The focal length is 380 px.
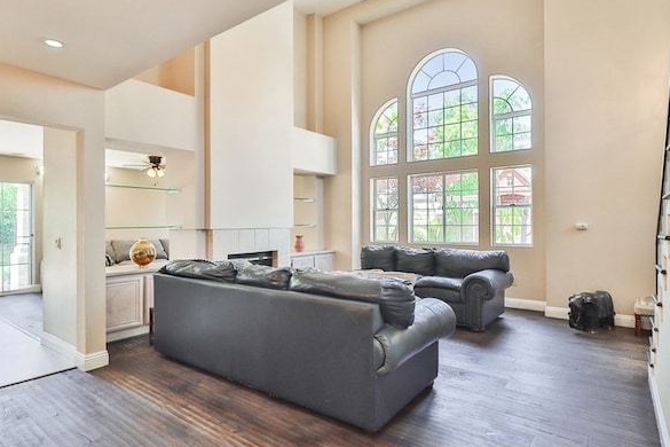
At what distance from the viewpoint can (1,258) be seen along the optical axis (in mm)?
6763

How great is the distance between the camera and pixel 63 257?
3625 mm

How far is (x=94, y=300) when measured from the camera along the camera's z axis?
137 inches

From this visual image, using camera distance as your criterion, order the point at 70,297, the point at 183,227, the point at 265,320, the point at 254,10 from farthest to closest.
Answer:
the point at 183,227 > the point at 70,297 > the point at 265,320 > the point at 254,10

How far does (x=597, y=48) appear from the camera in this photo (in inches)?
199

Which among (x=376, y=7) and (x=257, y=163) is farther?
(x=376, y=7)

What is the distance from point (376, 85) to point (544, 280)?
15.3 feet

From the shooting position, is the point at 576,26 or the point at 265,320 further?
the point at 576,26

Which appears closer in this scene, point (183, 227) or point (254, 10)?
point (254, 10)

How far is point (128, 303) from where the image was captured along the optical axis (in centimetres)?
427

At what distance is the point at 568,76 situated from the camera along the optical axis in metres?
5.25

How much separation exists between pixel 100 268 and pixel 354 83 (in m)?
5.83

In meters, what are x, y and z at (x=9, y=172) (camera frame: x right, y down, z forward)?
(-5.97, -0.94, 6.78)

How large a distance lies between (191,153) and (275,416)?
11.4ft

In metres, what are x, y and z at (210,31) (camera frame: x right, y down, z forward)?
(-0.81, -1.24, 2.42)

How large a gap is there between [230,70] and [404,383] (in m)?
4.52

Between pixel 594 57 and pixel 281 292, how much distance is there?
5184 mm

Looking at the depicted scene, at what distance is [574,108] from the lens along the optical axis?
205 inches

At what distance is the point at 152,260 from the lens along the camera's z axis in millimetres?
4628

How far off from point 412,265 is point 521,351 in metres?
2.10

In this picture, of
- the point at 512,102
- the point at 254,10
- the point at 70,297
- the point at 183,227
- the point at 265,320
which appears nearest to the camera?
the point at 254,10

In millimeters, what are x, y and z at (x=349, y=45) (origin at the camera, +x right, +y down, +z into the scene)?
(291, -3564, 7592)

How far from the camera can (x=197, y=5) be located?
2.10 meters
